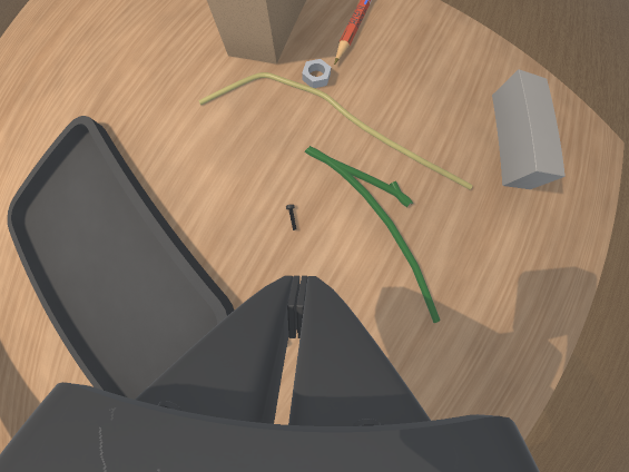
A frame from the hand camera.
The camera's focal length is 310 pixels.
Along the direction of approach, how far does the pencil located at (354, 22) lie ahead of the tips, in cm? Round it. 15 cm
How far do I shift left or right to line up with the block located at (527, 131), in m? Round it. 0.15 m to the right
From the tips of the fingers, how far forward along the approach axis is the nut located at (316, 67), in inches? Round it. 5 in
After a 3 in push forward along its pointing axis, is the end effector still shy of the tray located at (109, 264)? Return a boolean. false
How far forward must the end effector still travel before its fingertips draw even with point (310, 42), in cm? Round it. 15 cm
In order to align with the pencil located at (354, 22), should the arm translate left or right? right
